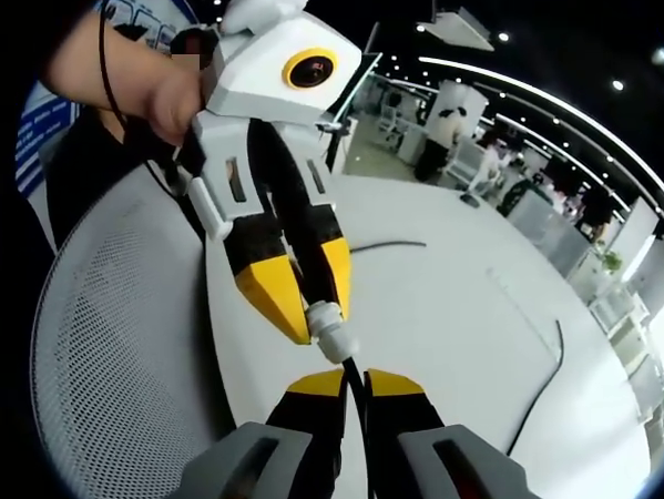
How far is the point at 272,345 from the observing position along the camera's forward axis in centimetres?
24.6

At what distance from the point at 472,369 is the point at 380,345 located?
0.15 metres

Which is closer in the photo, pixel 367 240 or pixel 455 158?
pixel 367 240

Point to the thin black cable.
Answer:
(356, 378)

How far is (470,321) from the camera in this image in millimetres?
346

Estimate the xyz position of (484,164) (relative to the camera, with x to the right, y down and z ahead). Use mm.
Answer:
(1954, -1126, 2425)

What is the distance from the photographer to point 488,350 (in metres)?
0.30

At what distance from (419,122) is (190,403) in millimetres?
5856

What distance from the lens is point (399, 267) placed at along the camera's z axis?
1.351 ft

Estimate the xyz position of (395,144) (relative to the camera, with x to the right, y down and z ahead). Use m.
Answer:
(1.259, -2.156, 4.338)

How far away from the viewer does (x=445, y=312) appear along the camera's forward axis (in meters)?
0.35

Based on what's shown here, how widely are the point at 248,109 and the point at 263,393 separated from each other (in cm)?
24.1

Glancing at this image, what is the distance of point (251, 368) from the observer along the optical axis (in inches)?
8.56

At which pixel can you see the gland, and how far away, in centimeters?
(332, 332), 10.6 centimeters

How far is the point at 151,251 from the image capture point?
8.54 inches

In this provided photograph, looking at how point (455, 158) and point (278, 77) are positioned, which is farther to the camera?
point (455, 158)

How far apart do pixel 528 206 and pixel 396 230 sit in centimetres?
91.3

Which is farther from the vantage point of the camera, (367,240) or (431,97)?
(431,97)

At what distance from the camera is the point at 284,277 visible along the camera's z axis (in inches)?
4.09
